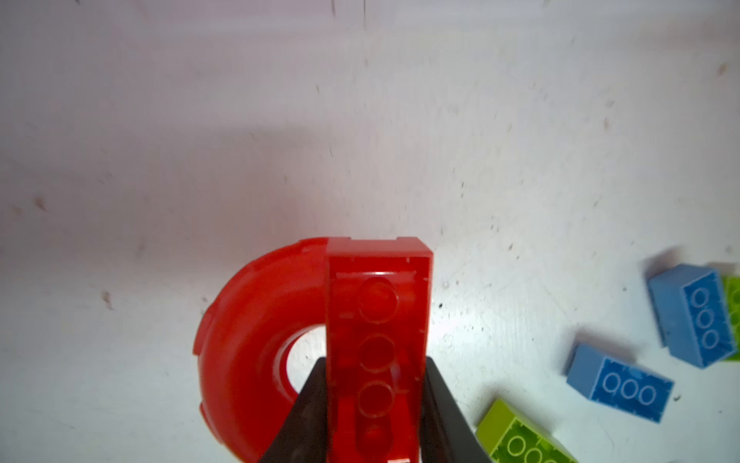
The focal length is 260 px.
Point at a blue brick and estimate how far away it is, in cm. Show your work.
Position in the image: (610, 381)
Edge pixels: (609, 405), (627, 363)
Size in the image = sqrt((627 - 609)^2 + (405 - 363)^2) = 46 px
Real size ≈ 3.1 cm
Depth = focal length * real size / size in the image = 260 * 3.1 / 46 = 17.5 cm
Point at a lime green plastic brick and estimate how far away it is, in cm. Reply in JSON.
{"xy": [515, 441], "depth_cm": 17.8}
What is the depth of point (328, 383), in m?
0.070
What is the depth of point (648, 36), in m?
0.194
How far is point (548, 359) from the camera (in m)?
0.199
